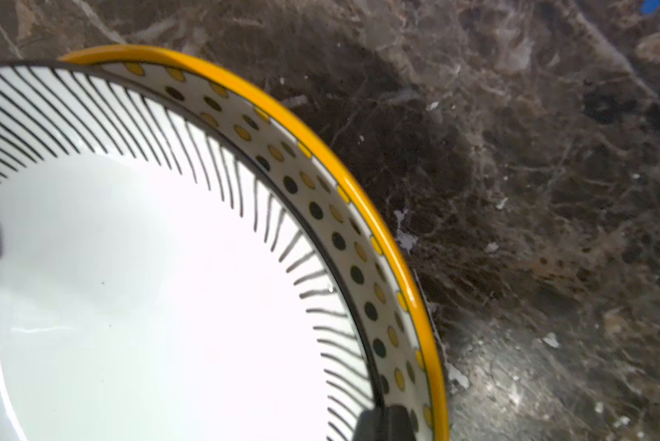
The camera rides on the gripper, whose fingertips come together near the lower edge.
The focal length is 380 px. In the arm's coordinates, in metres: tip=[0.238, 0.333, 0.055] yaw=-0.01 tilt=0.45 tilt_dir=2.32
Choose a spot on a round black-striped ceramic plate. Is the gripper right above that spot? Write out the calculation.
Round black-striped ceramic plate: pixel (125, 397)
Spot straight below the gripper: (420, 343)
Gap right in the picture ≈ -0.102 m
Gap up in the picture ≈ -0.019 m
Picture right, in the arm's axes = (cos(yaw), sin(yaw)) = (cos(-0.01), sin(-0.01)) = (1.000, -0.010)
Picture up, in the arm's axes = (-sin(yaw), cos(yaw)) = (0.010, 1.000)
Move = gap right × picture right + gap up × picture up = -0.102 × (1.000, -0.010) + (-0.019) × (0.010, 1.000) = (-0.102, -0.018) m
Target = tip + move = (0.238, 0.333) + (-0.102, -0.018) = (0.136, 0.315) m
Length of the move = √((-0.102)² + (-0.018)²) = 0.104 m
Lined up (within 0.02 m)? 0.104 ≥ 0.02, so no
